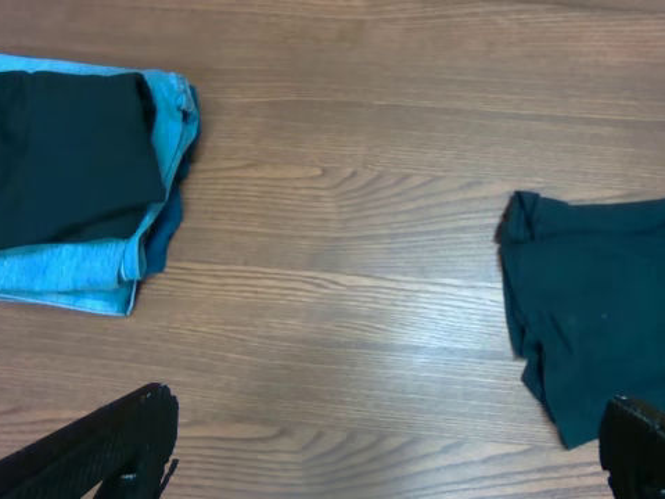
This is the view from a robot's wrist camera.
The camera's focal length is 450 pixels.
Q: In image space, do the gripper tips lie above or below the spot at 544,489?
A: Above.
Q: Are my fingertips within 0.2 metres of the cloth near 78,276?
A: No.
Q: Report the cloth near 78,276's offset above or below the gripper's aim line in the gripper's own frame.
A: Down: 0.136 metres.
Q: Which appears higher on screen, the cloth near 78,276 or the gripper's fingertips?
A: The cloth near 78,276.
